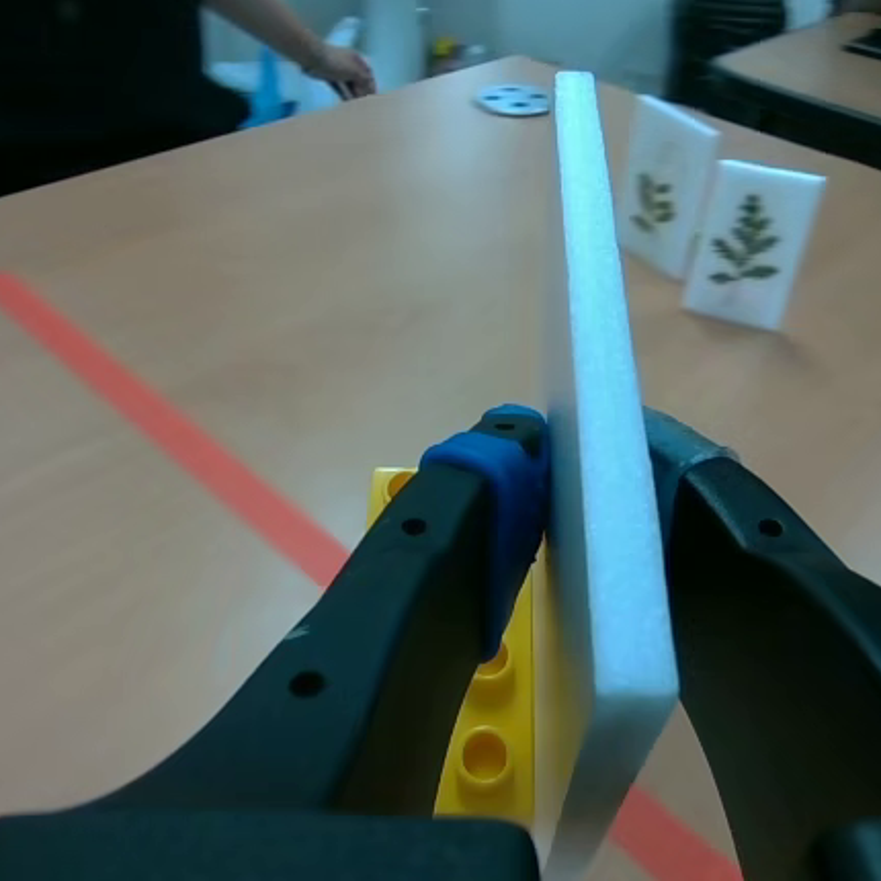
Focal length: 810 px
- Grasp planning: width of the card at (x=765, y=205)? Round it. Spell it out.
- six centimetres
